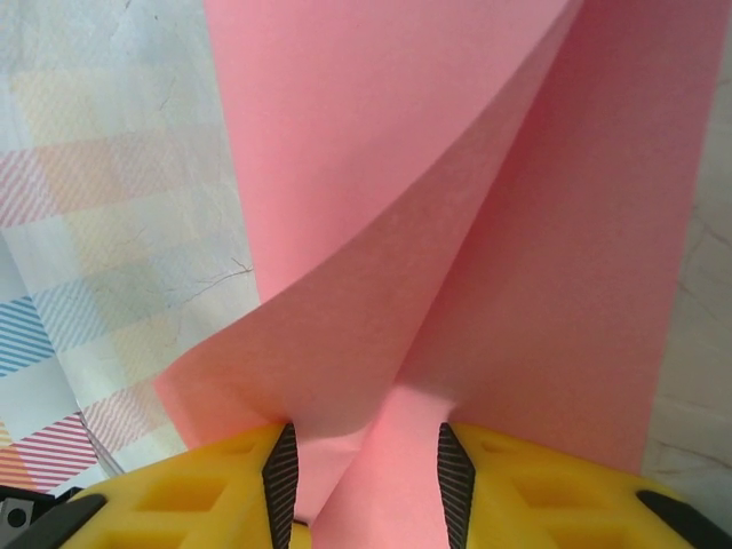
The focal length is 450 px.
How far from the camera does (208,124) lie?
115mm

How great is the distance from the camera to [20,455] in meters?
0.57

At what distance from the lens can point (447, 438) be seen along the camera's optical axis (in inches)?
3.31

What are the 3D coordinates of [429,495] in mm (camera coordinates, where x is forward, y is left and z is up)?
(105, -16, -52)

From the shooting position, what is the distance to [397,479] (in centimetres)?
11.2

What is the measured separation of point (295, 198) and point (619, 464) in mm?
78

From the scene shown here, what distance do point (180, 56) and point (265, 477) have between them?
10.3 centimetres

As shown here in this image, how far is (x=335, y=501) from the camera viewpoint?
0.14 metres

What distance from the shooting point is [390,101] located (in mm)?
73

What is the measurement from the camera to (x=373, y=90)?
7.5 cm

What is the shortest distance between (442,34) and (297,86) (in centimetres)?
3.4

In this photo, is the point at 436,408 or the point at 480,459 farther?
the point at 436,408

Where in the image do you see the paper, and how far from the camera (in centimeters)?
[458,229], 7.2 centimeters

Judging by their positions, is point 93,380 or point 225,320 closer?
point 225,320

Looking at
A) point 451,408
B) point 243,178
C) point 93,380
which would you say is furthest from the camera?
point 93,380

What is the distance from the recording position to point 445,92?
6.6 centimetres

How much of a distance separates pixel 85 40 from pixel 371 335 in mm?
149

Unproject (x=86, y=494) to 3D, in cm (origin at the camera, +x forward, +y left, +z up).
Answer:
(6.3, 3.9, -3.1)
